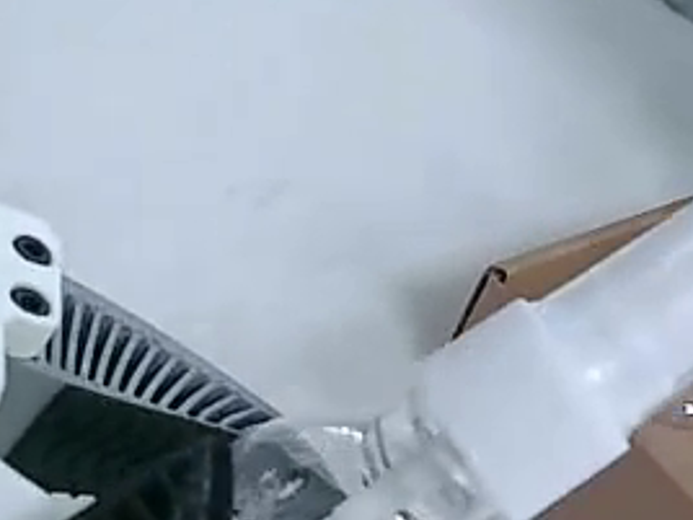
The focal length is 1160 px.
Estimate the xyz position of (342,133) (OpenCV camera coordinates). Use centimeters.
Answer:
(-0.1, -4.1, 37.7)

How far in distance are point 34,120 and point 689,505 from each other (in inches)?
8.12

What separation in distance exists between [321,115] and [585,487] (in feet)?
0.498

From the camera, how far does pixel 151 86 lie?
1.191ft

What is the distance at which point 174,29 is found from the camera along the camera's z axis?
0.385m

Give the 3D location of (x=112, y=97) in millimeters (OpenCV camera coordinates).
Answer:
(-71, -50, 354)

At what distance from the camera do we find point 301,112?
377 mm

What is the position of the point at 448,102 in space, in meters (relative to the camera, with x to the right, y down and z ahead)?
(0.035, -0.054, 0.405)

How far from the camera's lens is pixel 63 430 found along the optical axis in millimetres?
149

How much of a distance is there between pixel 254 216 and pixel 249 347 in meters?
0.049

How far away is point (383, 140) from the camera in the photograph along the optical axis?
0.381 meters

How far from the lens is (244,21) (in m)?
0.399

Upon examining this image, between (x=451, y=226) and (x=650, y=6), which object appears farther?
(x=650, y=6)

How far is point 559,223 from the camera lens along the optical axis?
1.256ft

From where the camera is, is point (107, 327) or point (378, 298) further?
point (378, 298)

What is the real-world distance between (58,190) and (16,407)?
188mm

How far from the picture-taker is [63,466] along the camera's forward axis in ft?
0.501

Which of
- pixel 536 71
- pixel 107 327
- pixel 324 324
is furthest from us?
pixel 536 71

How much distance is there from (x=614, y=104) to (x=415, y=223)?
0.389ft

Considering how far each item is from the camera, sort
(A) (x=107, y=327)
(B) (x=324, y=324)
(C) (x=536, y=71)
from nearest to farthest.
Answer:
(A) (x=107, y=327)
(B) (x=324, y=324)
(C) (x=536, y=71)

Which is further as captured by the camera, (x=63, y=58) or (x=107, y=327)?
(x=63, y=58)

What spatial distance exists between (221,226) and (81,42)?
83 mm

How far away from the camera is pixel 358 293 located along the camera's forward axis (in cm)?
33.2
